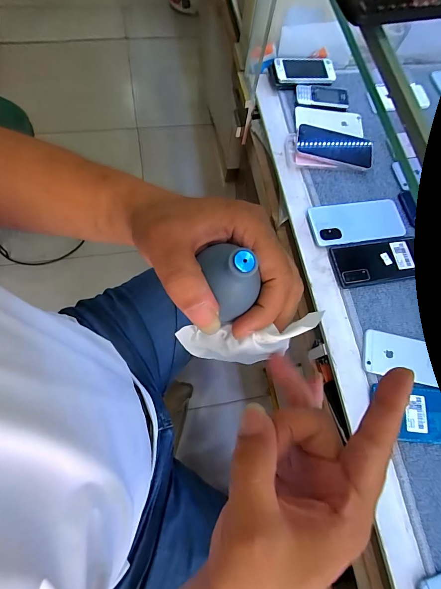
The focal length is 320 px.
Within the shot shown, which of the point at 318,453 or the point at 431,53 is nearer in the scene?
the point at 318,453

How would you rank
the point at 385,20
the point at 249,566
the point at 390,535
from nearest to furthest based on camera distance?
the point at 249,566, the point at 385,20, the point at 390,535

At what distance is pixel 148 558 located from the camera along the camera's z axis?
1.420 feet

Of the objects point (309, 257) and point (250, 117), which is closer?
point (309, 257)

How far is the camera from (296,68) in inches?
26.32

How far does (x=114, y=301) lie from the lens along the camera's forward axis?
21.08 inches

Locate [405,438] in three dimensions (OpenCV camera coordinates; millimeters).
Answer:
(262, 203, 452)

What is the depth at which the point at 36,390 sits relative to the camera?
0.761ft

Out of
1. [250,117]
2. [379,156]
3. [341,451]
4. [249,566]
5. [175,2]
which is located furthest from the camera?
[175,2]

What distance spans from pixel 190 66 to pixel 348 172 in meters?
1.399

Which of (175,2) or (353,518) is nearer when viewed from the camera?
(353,518)

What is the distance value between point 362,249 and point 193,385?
72.9 centimetres

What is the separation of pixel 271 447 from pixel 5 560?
0.513 ft

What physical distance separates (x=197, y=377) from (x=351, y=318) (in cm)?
68.1

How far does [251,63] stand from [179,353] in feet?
1.925

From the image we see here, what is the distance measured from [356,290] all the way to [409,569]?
371 millimetres

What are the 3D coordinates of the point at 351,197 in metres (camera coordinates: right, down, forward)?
(0.238, -0.177, 0.582)

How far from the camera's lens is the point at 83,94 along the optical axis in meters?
1.694

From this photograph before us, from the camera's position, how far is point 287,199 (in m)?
0.577

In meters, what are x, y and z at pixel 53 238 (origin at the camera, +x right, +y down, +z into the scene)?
(-0.579, -0.192, 1.105)

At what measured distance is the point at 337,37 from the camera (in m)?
0.645

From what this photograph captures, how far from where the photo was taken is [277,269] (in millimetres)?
195

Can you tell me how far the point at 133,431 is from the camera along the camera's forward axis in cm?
35.7
